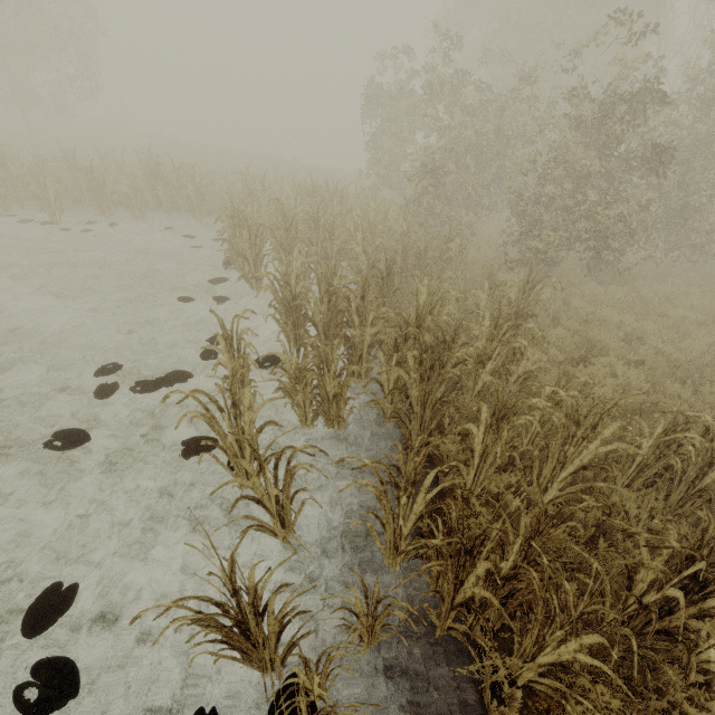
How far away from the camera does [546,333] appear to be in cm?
780

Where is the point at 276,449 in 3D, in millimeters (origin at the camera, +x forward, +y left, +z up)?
(5223, 1183, -1346)

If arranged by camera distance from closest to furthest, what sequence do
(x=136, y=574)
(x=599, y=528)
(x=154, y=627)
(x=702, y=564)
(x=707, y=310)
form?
(x=702, y=564), (x=154, y=627), (x=136, y=574), (x=599, y=528), (x=707, y=310)

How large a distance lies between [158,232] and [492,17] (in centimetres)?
2267

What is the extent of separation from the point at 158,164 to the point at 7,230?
17.6ft

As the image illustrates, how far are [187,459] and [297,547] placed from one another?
2111 millimetres

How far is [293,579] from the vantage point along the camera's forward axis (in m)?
3.78

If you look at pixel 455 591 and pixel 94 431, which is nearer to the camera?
pixel 455 591

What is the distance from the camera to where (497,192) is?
13188 millimetres

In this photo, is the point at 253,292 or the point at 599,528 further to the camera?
the point at 253,292

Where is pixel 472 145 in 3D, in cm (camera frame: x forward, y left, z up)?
(1222, -391, 724)

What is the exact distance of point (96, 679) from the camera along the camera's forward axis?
3.12 metres

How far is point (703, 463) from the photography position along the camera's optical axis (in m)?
3.82

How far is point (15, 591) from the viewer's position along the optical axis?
3.62 metres

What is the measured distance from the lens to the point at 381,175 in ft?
54.0

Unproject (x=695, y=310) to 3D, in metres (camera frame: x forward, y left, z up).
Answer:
(9.31, -8.80, 1.24)

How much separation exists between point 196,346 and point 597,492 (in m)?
7.07

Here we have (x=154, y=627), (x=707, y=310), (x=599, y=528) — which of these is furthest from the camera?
(x=707, y=310)

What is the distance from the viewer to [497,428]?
3891 millimetres

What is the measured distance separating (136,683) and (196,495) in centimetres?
183

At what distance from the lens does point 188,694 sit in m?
3.03

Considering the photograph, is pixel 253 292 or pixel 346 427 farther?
pixel 253 292

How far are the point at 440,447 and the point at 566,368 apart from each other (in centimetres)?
396
